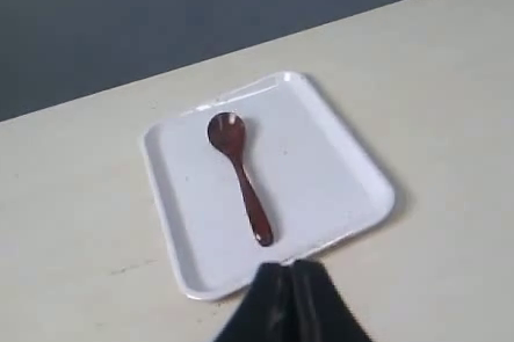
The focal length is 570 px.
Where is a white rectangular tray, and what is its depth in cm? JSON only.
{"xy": [324, 191], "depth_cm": 51.2}
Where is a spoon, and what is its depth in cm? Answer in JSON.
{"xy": [225, 130], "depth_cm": 59.2}
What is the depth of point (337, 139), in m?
0.555
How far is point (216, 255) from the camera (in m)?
0.488
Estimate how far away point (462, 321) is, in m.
0.396
